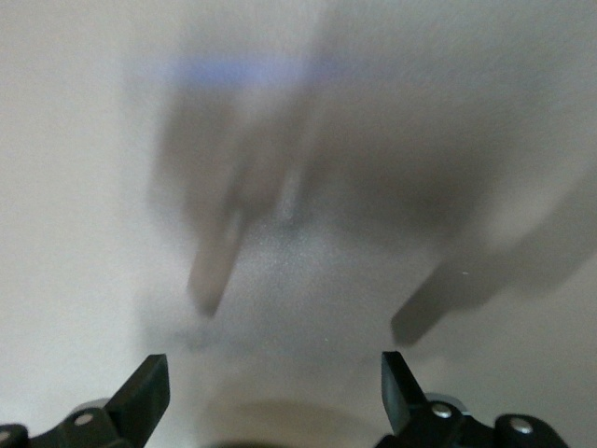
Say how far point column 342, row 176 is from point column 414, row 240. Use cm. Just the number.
3
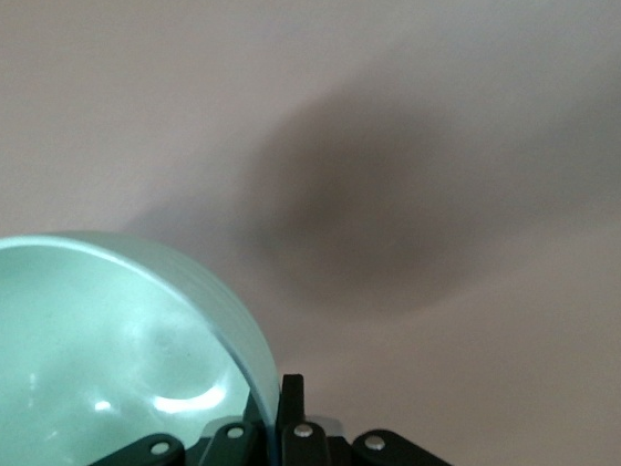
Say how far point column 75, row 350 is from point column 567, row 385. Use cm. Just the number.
28
